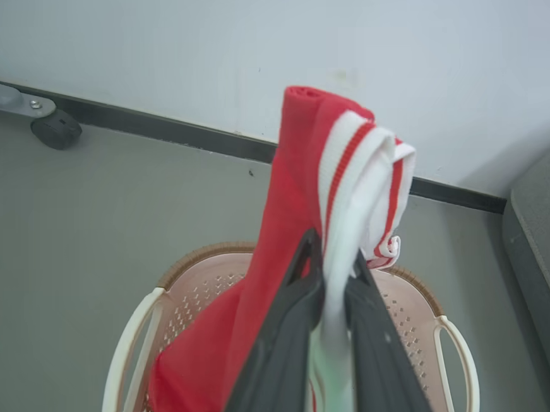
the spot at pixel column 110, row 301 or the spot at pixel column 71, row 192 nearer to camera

the spot at pixel column 110, row 301

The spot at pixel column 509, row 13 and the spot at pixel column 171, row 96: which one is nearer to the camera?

the spot at pixel column 509, row 13

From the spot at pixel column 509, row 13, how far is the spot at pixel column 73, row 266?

638 mm

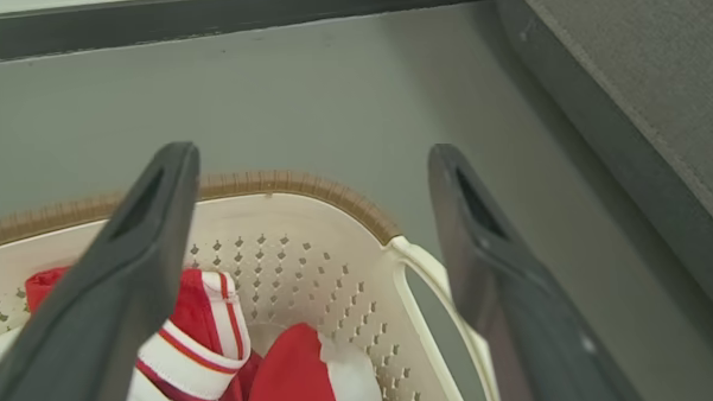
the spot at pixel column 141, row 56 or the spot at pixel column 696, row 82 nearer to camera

the spot at pixel column 696, row 82

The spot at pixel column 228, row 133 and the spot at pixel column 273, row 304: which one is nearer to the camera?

the spot at pixel column 273, row 304

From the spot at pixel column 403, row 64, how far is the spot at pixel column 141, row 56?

253 mm

